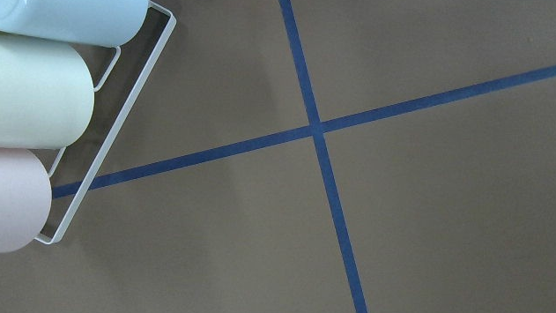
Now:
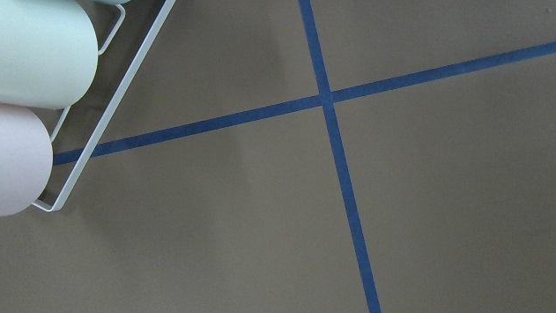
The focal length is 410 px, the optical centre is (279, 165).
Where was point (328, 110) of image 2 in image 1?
[318, 140]
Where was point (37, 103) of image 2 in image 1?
[36, 145]
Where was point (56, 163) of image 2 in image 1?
[56, 196]
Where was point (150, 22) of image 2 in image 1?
[145, 58]
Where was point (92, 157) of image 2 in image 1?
[90, 189]
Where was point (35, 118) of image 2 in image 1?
[34, 159]
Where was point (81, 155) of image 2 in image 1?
[79, 188]
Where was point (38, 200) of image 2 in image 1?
[39, 234]
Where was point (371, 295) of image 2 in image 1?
out of view
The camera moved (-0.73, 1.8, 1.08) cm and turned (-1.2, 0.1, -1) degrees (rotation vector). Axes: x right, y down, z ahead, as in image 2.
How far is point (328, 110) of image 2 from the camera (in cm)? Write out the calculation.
Match in image 1: (318, 140)
Lens distortion: small
With the camera's turn undone = (318, 140) rotated by (1.2, -0.1, 1) degrees = (318, 132)
Disparity in y = 132 − 110 = 22 px
Pixels from centre = 132 − 165 = -33 px
Depth = (focal length × move down − pixels from centre × move ahead) ÷ disparity = (410 × 1.8 − (-33) × 1.08) ÷ 22 = (738 − (-35.64)) ÷ 22 = 773.64 ÷ 22 = 35.2 cm
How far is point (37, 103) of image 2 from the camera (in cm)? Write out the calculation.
Match in image 1: (36, 145)
Lens distortion: small
With the camera's turn undone = (36, 145) rotated by (1.2, -0.1, 1) degrees = (35, 132)
Disparity in y = 132 − 103 = 29 px
Pixels from centre = 132 − 165 = -33 px
Depth = (focal length × move down − pixels from centre × move ahead) ÷ disparity = (410 × 1.8 − (-33) × 1.08) ÷ 29 = (738 − (-35.64)) ÷ 29 = 773.64 ÷ 29 = 26.7 cm
